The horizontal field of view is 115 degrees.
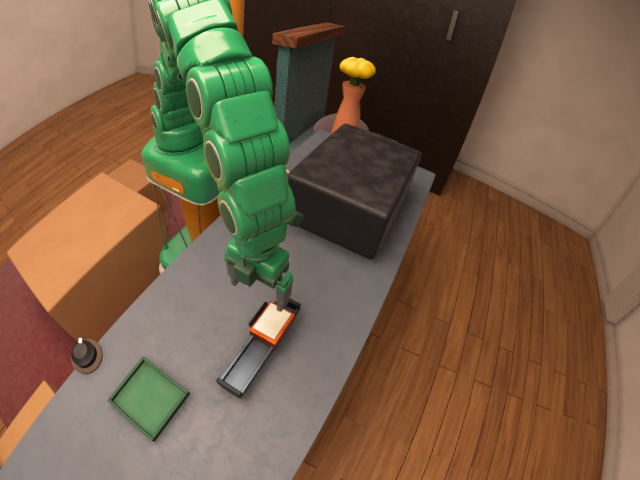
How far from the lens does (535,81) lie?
73.19 inches

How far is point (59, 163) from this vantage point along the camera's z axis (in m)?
2.154

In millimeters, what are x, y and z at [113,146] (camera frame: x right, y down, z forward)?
(-1851, -838, 2368)

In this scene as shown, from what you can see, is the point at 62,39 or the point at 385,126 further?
the point at 62,39

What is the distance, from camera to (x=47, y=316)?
1273mm

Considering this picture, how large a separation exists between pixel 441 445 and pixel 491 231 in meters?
1.603

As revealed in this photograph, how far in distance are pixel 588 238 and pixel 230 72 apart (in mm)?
3369

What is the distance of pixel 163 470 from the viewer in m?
0.469

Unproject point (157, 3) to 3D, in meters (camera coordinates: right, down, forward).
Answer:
(-0.223, -0.324, 0.313)

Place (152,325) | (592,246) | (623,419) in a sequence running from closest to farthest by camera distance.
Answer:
(152,325) → (623,419) → (592,246)

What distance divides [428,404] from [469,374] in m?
0.293

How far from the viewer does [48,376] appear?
1071mm

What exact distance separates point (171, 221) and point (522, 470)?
242.3 centimetres

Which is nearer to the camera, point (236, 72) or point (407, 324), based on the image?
point (236, 72)

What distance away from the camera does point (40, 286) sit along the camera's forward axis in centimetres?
97.5

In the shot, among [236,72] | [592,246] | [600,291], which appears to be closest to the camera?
[236,72]

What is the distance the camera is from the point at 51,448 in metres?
0.420

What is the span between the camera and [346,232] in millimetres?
867

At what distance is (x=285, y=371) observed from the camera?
26.04 inches

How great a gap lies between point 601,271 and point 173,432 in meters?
3.049

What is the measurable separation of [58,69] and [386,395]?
4.583 meters

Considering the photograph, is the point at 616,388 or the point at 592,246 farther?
the point at 592,246

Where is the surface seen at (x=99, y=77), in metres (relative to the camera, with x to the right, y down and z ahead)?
(-2.935, -2.163, 3.159)
